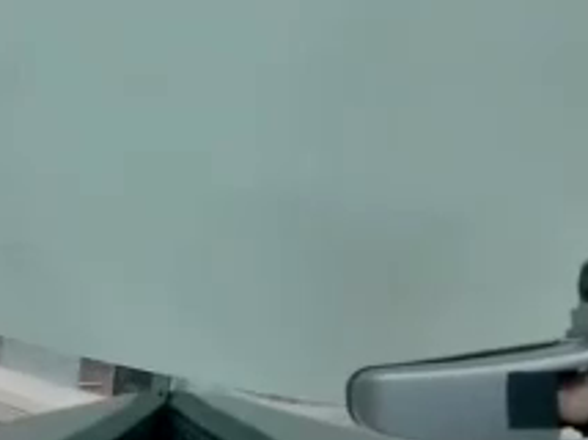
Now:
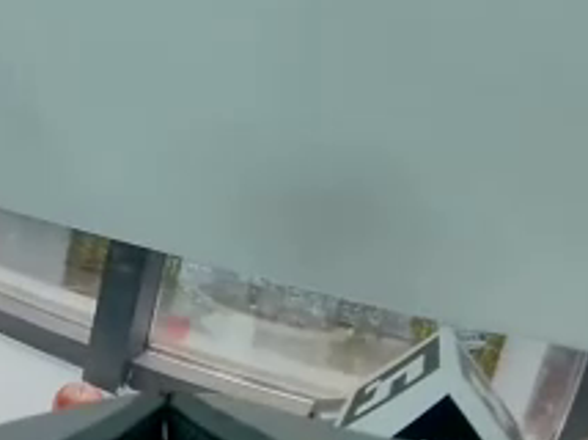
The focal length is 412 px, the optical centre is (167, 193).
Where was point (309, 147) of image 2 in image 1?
[294, 262]
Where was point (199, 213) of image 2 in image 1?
[197, 334]
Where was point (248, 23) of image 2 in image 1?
[224, 146]
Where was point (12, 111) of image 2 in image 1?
[12, 243]
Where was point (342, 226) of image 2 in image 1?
[334, 335]
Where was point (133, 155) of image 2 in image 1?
[129, 283]
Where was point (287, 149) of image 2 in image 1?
[273, 267]
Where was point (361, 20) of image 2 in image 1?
[331, 130]
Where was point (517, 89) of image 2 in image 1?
[493, 175]
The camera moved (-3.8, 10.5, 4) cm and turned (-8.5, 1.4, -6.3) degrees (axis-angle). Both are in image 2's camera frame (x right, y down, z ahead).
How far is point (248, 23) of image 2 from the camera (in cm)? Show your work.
Same point in image 1: (224, 146)
Lens distortion: too large to triangulate
Depth by eye ~ 63.8 cm
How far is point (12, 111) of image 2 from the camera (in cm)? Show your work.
Same point in image 1: (12, 243)
Lens distortion: too large to triangulate
Depth by eye ~ 76.4 cm
